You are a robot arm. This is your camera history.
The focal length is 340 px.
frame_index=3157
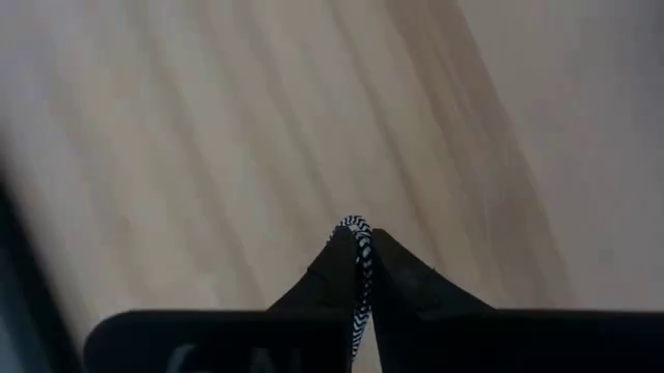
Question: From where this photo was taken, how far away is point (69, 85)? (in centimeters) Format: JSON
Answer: {"answer_cm": 18.7}

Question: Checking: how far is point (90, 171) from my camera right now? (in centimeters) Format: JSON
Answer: {"answer_cm": 18.9}

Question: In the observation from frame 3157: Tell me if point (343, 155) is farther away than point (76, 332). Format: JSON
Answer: {"answer": false}

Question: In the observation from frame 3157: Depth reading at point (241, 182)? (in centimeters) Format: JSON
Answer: {"answer_cm": 16.9}

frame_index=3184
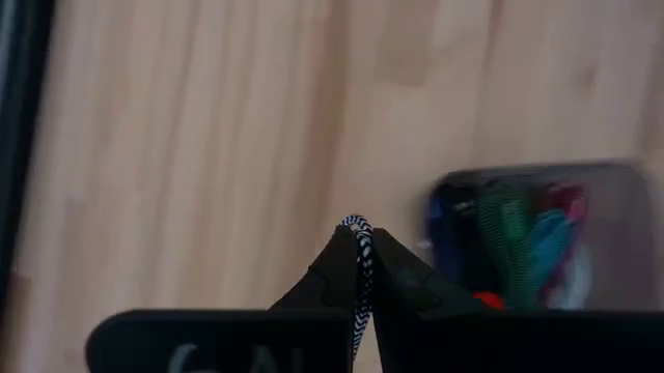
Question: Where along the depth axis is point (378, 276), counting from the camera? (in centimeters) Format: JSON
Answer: {"answer_cm": 8.4}

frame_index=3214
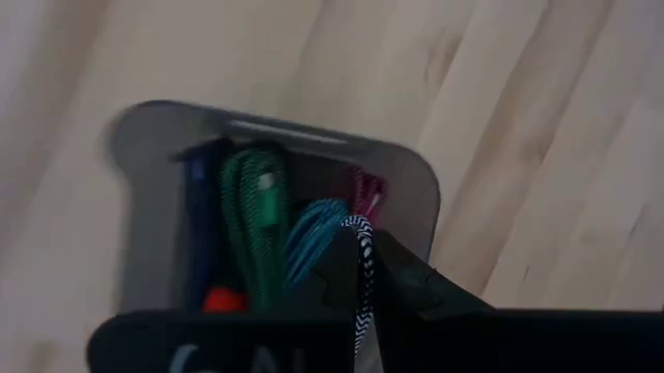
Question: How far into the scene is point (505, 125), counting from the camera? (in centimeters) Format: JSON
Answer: {"answer_cm": 23.6}

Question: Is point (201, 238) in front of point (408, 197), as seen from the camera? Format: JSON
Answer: {"answer": true}

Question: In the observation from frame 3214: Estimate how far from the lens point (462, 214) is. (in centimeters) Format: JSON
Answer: {"answer_cm": 23.9}

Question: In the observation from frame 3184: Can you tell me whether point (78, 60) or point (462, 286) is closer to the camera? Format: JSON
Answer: {"answer": "point (462, 286)"}

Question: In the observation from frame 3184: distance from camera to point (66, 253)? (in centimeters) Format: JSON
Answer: {"answer_cm": 30.3}

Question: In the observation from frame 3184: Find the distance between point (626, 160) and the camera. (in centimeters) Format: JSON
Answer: {"answer_cm": 27.6}

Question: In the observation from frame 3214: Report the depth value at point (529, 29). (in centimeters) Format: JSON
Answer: {"answer_cm": 23.2}

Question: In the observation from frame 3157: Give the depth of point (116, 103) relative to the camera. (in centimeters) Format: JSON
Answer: {"answer_cm": 18.1}

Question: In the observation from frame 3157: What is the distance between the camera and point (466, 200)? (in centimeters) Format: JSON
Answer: {"answer_cm": 14.7}

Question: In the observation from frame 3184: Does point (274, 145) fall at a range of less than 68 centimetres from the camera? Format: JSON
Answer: {"answer": true}

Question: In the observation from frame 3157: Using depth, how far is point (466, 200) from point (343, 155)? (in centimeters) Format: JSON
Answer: {"answer_cm": 5.8}

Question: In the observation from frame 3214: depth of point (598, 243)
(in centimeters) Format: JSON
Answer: {"answer_cm": 25.4}

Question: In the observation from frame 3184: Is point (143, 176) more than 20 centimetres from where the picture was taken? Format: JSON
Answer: {"answer": true}

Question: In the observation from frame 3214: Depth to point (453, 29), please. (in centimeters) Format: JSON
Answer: {"answer_cm": 22.6}

